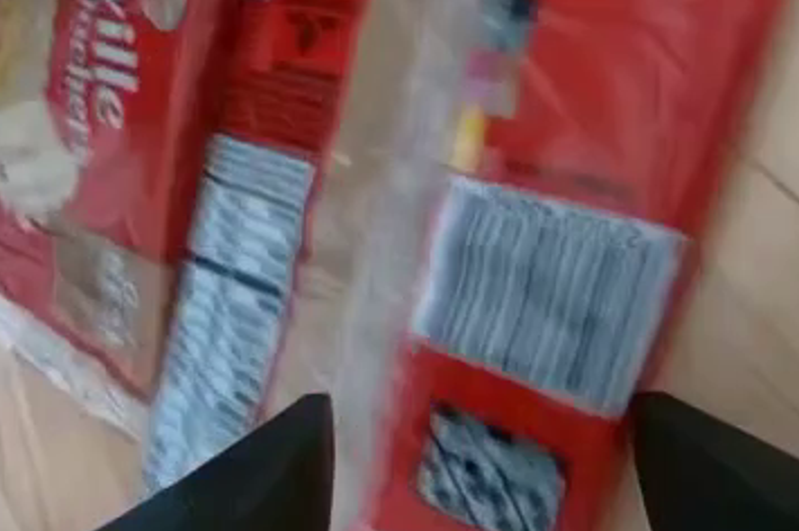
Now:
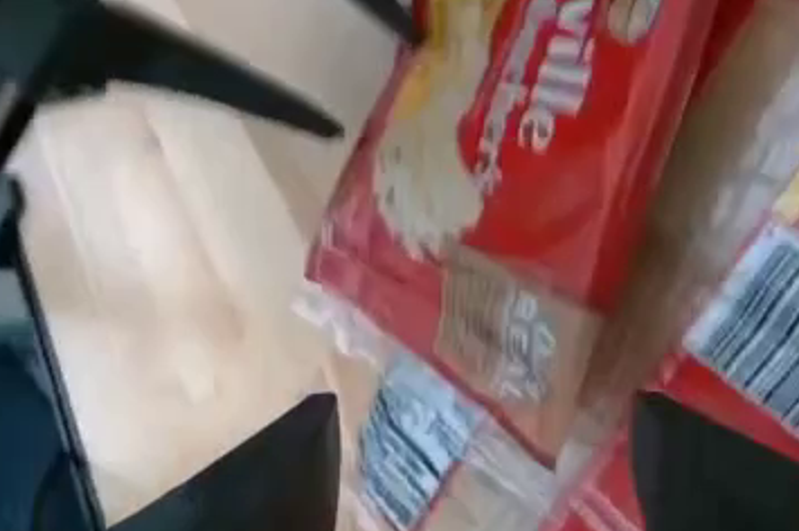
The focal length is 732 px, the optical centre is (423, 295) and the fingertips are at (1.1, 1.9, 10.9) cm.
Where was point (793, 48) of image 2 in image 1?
[418, 6]
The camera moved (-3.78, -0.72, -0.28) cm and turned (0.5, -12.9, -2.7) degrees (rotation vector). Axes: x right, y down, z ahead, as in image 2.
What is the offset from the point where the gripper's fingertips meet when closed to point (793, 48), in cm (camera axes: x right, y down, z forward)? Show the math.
Same point in image 1: (418, 6)
Lens distortion: small
Without the rotation = (418, 6) rotated by (-0.5, 12.9, 2.7) degrees = (599, 10)
Shift in x = 599 - 793 = -194 px
Pixels from centre = 599 - 423 = 176 px
Depth = (focal length · move right - pixels from centre · move ahead) / shift = (732 · (-3.78) - 176 · (-0.28)) / (-194) = (-2766.96 - (-49.28)) / (-194) = -2717.68 / (-194) = 14.0 cm
Right of the camera = (x - centre x) · depth / focal length = (793 - 423) · 14.0 / 732 = 7.1 cm
Down from the camera = (y - centre y) · depth / focal length = (48 - 295) · 14.0 / 732 = -4.7 cm
From the fingertips = (right, down, depth) - fingertips = (7.1, -4.7, 14.0) - (1.1, 1.9, 10.9) = (6.0, -6.6, 3.1) cm
Is that point where the fingertips would close? no
